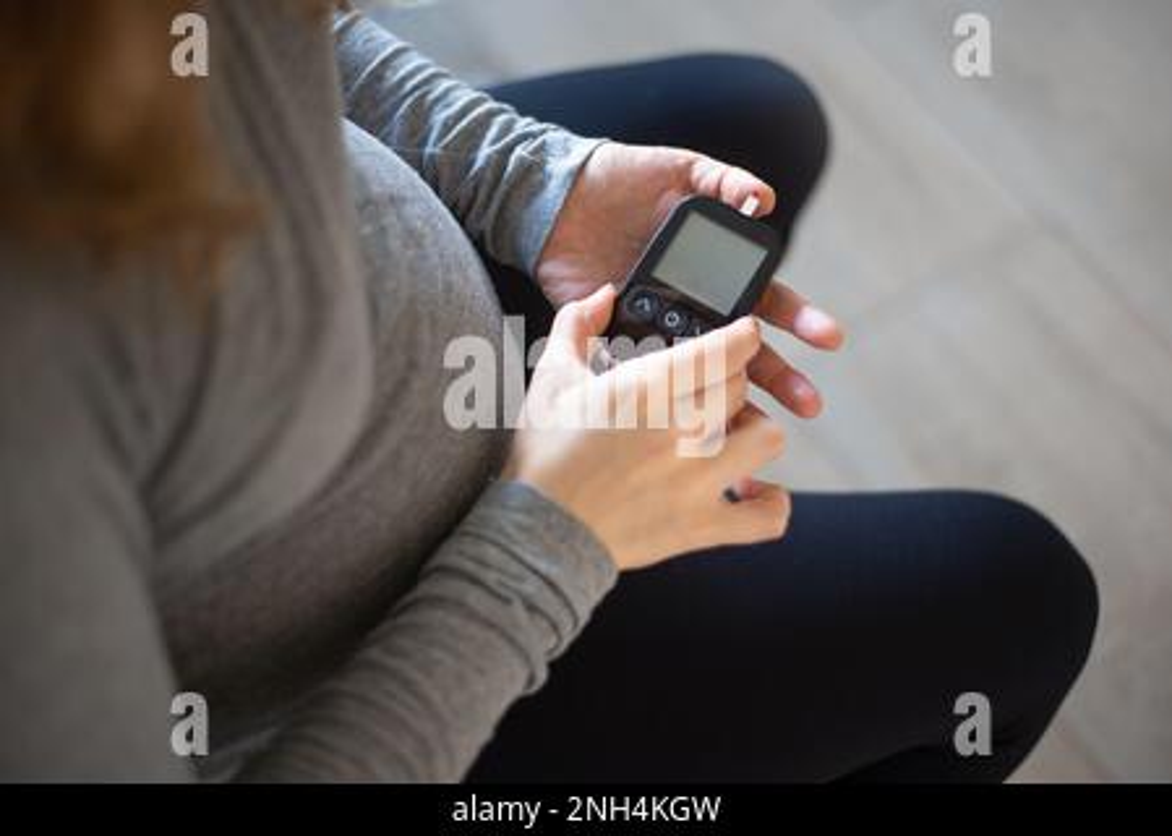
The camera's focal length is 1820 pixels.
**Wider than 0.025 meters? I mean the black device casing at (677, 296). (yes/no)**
yes

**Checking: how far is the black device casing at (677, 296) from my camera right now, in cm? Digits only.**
71.1

